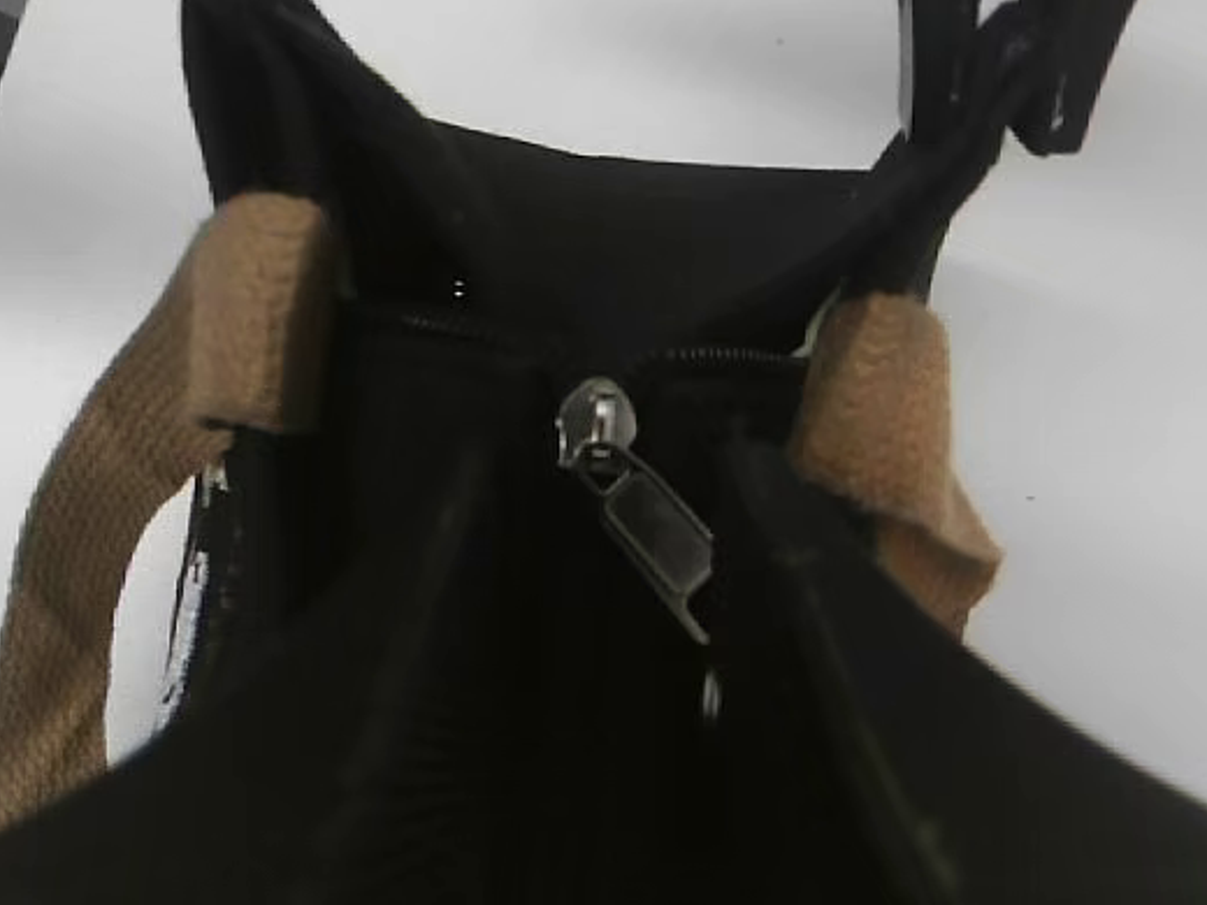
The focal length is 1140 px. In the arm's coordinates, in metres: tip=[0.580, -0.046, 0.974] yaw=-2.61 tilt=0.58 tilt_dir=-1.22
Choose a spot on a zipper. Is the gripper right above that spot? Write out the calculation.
Zipper: pixel (644, 488)
Spot straight below the gripper: (611, 544)
Offset right in the picture ≈ 0.003 m
Offset up in the picture ≈ 0.005 m
Picture right, in the arm's axes = (cos(yaw), sin(yaw)) = (cos(-2.61), sin(-2.61)) = (-0.862, -0.507)
Picture up, in the arm's axes = (-sin(yaw), cos(yaw)) = (0.507, -0.862)
Move = offset right * picture right + offset up * picture up = 0.003 * (-0.862, -0.507) + 0.005 * (0.507, -0.862) = (0.000, -0.006) m
New position = tip + move = (0.580, -0.046) + (0.000, -0.006) = (0.580, -0.052) m
Distance to move = sqrt(0.000^2 + (-0.006)^2) = 0.006 m
Lined up (within 0.02 m)? 0.006 < 0.02, so yes
